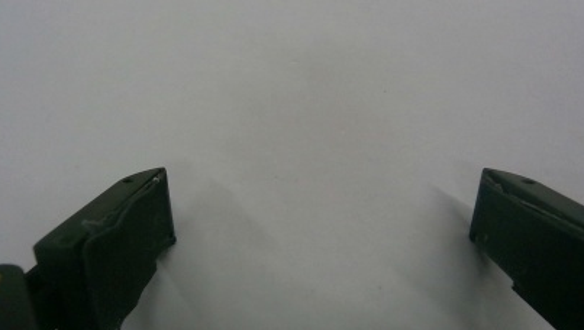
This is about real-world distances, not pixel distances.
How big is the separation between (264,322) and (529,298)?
6.6cm

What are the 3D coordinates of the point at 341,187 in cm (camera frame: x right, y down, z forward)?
(1.7, 0.8, 10.7)

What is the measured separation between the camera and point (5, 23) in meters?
0.145

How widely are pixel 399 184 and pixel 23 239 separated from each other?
0.407 ft

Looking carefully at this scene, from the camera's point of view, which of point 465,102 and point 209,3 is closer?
point 465,102

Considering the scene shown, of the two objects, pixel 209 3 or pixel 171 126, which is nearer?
pixel 171 126

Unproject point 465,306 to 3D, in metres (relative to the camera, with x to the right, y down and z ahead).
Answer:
(0.051, 0.041, 0.092)

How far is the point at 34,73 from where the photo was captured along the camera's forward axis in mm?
131

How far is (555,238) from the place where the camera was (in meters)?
0.062

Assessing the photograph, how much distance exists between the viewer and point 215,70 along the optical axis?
13.0cm

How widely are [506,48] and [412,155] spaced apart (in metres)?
0.073

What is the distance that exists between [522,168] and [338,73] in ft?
0.250

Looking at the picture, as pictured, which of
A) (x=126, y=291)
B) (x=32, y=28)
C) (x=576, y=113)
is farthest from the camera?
(x=32, y=28)

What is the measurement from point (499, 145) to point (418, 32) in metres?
0.061

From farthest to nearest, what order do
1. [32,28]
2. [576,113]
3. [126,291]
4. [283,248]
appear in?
1. [32,28]
2. [576,113]
3. [283,248]
4. [126,291]

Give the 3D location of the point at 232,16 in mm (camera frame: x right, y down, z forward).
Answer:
(-27, -69, 144)

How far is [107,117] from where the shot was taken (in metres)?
0.121

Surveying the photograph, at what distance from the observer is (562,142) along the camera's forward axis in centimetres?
11.5

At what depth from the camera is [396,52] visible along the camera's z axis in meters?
0.134

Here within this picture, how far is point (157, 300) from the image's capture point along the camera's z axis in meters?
0.092

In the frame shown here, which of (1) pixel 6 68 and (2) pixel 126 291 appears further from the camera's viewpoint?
(1) pixel 6 68

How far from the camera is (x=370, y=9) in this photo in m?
0.147
